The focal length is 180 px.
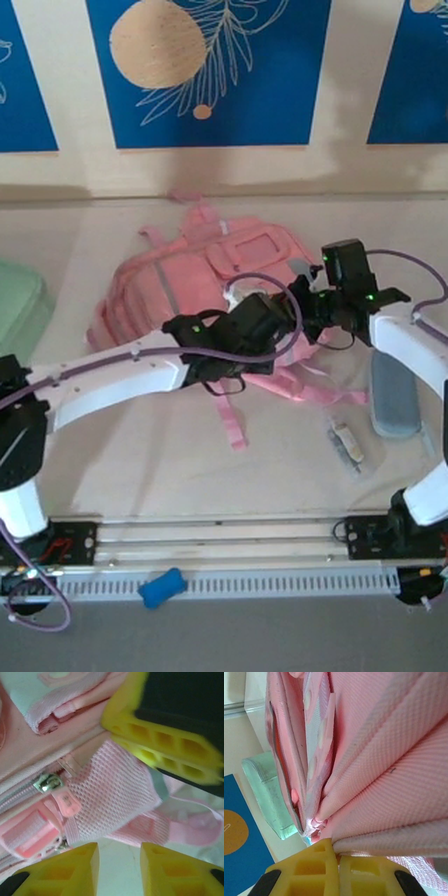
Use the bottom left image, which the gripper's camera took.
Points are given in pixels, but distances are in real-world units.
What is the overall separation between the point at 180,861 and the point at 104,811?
7.5 centimetres

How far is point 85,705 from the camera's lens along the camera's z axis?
106 mm

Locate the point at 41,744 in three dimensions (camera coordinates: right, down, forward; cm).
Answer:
(-4.0, -2.3, 10.5)

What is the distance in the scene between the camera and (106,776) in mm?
129

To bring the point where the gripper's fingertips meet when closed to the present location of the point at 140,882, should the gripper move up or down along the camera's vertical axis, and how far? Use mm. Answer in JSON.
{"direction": "down", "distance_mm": 86}

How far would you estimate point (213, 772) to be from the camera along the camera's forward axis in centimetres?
6.5

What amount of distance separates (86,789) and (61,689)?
0.208 ft

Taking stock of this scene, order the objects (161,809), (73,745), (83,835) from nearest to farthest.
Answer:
(73,745), (83,835), (161,809)

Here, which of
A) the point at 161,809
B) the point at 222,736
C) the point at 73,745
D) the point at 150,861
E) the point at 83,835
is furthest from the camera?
the point at 161,809

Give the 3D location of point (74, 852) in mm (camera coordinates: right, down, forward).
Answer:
(-16, 30, 80)

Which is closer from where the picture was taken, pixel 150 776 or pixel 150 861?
pixel 150 861

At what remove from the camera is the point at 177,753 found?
0.229 feet

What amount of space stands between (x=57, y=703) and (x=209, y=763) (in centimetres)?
8.2

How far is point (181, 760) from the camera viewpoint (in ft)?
0.234

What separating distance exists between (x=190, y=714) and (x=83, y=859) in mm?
64

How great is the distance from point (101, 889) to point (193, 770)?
194mm

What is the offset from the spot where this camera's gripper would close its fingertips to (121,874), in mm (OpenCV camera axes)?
(8, 75, 127)

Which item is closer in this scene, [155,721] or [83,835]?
[155,721]

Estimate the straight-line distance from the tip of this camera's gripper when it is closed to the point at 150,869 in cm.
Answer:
2.9

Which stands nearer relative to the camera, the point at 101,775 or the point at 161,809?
the point at 101,775

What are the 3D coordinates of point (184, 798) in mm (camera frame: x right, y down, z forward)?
(100, 20, 249)

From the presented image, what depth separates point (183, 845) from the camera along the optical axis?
0.791ft

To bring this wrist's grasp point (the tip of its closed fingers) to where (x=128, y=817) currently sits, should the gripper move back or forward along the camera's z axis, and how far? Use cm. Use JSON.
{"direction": "forward", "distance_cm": 5.7}

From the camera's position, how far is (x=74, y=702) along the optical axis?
0.103 meters

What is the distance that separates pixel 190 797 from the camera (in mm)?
252

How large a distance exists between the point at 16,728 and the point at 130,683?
0.253 feet

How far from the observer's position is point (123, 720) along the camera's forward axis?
76mm
